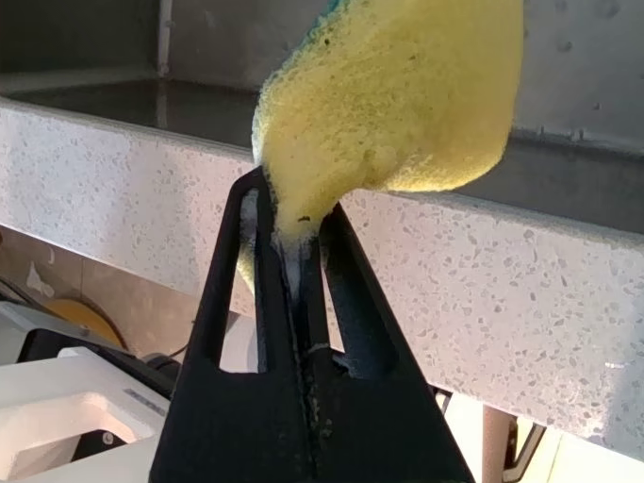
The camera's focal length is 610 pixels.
How far does the camera sit from the spot at pixel 209,404?
8.6 cm.
checking depth order, the spot at pixel 520,482 or the spot at pixel 221,123 nearer the camera?
The spot at pixel 221,123.
Length of the straight line joining the spot at pixel 571,176 and the spot at pixel 520,482?
89.3 cm.
